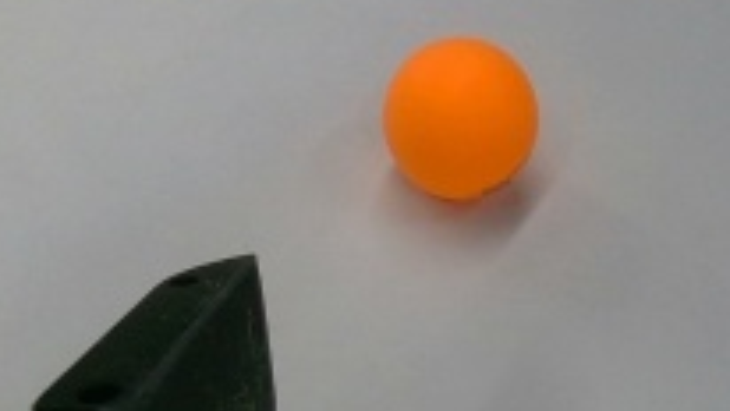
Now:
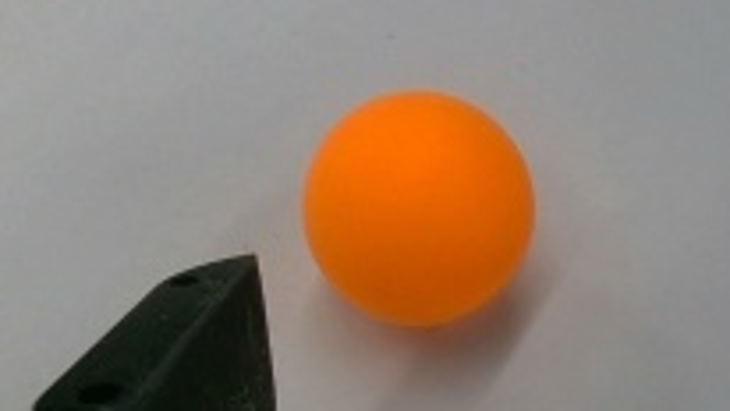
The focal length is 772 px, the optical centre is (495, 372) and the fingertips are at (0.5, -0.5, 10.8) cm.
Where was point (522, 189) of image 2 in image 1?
[531, 108]
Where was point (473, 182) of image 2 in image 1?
[499, 101]
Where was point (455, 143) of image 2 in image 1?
[489, 70]
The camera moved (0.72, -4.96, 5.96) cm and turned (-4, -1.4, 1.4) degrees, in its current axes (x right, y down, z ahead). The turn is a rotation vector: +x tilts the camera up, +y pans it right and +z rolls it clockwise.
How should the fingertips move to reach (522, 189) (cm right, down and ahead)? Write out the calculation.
Same point in image 1: (531, 108)
Lens distortion: small
With the camera's turn undone = (531, 108) rotated by (4, 1.4, -1.4) degrees = (544, 45)
Shift in y = 45 − 189 = -144 px
Pixels from centre = 45 − 372 = -327 px
Depth = (focal length × move down − pixels from centre × move ahead) ÷ shift = (772 × (-4.96) − (-327) × 5.96) ÷ (-144) = (-3829.12 − (-1948.92)) ÷ (-144) = -1880.2 ÷ (-144) = 13.1 cm
Right of the camera = (x − centre x) × depth ÷ focal length = (522 − 495) × 13.1 ÷ 772 = 0.5 cm
Down from the camera = (y − centre y) × depth ÷ focal length = (189 − 372) × 13.1 ÷ 772 = -3.1 cm
From the fingertips = (right, down, depth) − fingertips = (0.5, -3.1, 13.1) − (0.5, -0.5, 10.8) = (0.0, -2.6, 2.3) cm
Between the fingers? no
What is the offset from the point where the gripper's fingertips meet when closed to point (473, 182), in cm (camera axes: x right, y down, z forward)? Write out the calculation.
Same point in image 1: (499, 101)
Lens distortion: small
With the camera's turn undone = (499, 101) rotated by (4, 1.4, -1.4) degrees = (511, 38)
Shift in y = 38 − 182 = -144 px
Pixels from centre = 38 − 372 = -334 px
Depth = (focal length × move down − pixels from centre × move ahead) ÷ shift = (772 × (-4.96) − (-334) × 5.96) ÷ (-144) = (-3829.12 − (-1990.64)) ÷ (-144) = -1838.48 ÷ (-144) = 12.8 cm
Right of the camera = (x − centre x) × depth ÷ focal length = (473 − 495) × 12.8 ÷ 772 = -0.4 cm
Down from the camera = (y − centre y) × depth ÷ focal length = (182 − 372) × 12.8 ÷ 772 = -3.2 cm
From the fingertips = (right, down, depth) − fingertips = (-0.4, -3.2, 12.8) − (0.5, -0.5, 10.8) = (-0.9, -2.7, 2.0) cm
Between the fingers? no
